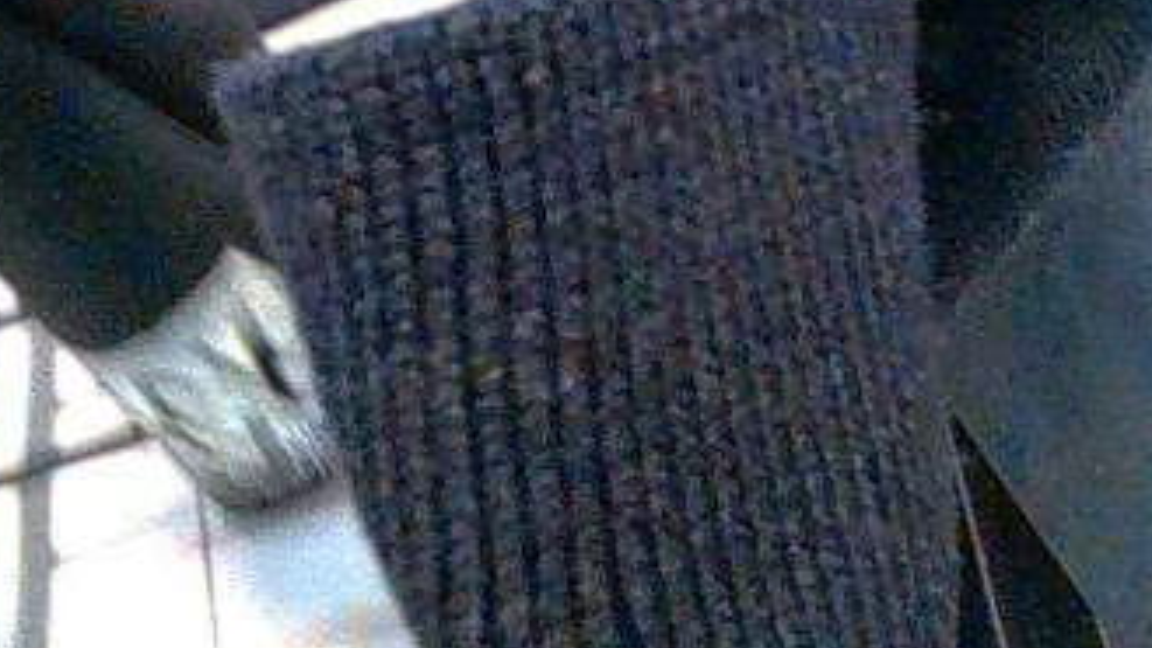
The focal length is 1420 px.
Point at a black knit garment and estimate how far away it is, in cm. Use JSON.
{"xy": [593, 211], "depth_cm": 5.7}
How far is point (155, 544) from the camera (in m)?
0.918
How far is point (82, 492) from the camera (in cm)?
95.6
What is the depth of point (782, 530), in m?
0.061
